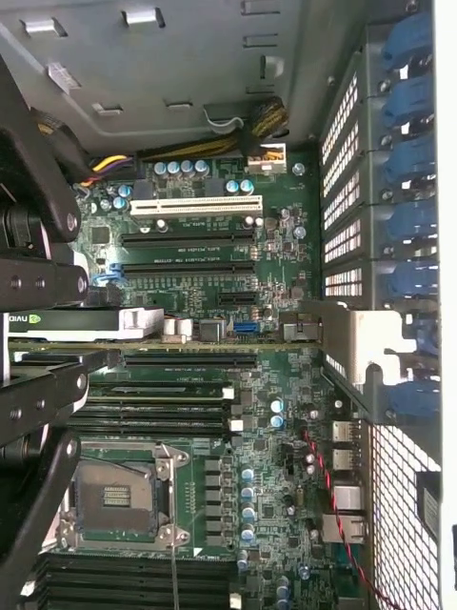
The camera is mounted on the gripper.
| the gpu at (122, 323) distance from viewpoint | 13.5 centimetres. |
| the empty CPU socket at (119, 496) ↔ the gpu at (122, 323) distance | 18.4 centimetres. |
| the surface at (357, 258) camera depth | 16.0 centimetres. |
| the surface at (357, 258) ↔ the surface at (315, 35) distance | 9.0 centimetres. |
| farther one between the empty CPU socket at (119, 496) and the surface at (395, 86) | The empty CPU socket at (119, 496). |
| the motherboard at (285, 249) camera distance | 24.9 centimetres. |
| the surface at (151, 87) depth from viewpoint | 18.1 centimetres. |
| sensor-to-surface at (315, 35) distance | 14.6 centimetres. |
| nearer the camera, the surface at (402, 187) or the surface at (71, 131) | The surface at (402, 187). |
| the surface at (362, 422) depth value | 22.5 centimetres. |
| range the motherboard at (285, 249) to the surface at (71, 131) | 14.4 centimetres. |
